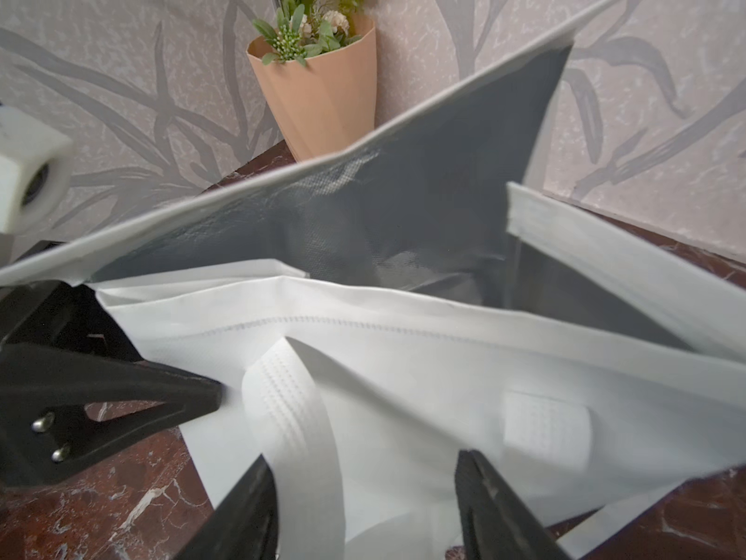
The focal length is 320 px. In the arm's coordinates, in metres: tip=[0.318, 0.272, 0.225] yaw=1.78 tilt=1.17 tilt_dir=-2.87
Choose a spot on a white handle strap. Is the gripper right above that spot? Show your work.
White handle strap: pixel (306, 458)
Spot straight below the gripper: (407, 531)
Gap right in the image ≈ -0.016 m
Gap up in the image ≈ -0.002 m
Image right, in the arm's axes = (cos(yaw), sin(yaw)) = (cos(1.78), sin(1.78)) = (-0.208, 0.978)
Image up, in the arm's axes = (-sin(yaw), cos(yaw)) = (-0.978, -0.208)
Move = gap right * image right + gap up * image up = -0.016 * (-0.208, 0.978) + (-0.002) * (-0.978, -0.208) = (0.005, -0.015) m
Target = tip + move = (0.318, 0.272) + (0.005, -0.015) = (0.323, 0.257) m
Distance to move = sqrt(0.005^2 + (-0.015)^2) = 0.016 m
Lined up (within 0.02 m)? 0.016 < 0.02, so yes
